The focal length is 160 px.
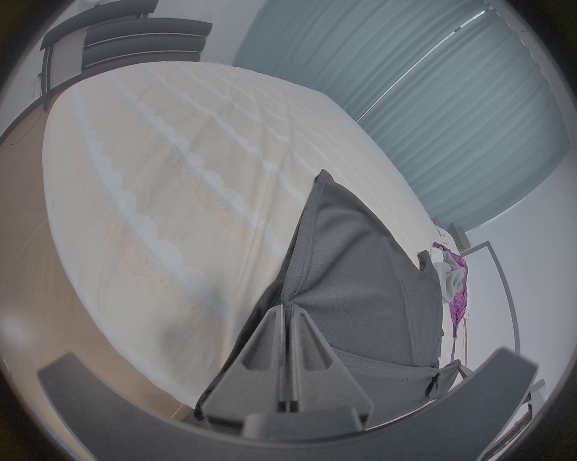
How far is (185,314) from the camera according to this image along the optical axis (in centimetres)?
8.7

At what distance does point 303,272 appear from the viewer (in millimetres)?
138

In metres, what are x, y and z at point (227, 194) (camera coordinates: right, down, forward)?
(-0.060, -0.035, 0.145)

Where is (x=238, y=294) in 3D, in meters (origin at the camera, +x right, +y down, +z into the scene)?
(-0.039, 0.050, 0.113)

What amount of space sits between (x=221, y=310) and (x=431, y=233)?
3.920 feet

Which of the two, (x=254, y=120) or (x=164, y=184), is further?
(x=254, y=120)

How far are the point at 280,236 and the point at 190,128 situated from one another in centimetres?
17.3

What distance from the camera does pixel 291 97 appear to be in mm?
428

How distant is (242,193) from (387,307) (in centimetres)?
25.9

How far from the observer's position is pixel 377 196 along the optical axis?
384mm

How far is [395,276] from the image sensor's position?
0.253 metres

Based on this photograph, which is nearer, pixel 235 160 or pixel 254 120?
pixel 235 160

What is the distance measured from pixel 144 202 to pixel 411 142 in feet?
5.884

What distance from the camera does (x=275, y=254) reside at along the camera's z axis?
146 mm

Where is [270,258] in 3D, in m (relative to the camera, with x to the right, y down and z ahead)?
(-0.016, 0.027, 0.142)

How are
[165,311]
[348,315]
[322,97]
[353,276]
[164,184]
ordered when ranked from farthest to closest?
[322,97], [353,276], [348,315], [164,184], [165,311]

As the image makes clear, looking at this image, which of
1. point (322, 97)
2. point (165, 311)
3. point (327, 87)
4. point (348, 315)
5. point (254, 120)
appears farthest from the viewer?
point (327, 87)

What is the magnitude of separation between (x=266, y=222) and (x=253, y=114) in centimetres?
22.5

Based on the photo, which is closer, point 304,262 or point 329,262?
point 304,262

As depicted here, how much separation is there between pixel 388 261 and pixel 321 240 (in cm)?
17.4

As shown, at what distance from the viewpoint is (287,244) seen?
0.159 metres

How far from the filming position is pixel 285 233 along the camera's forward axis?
164mm

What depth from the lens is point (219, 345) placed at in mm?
89
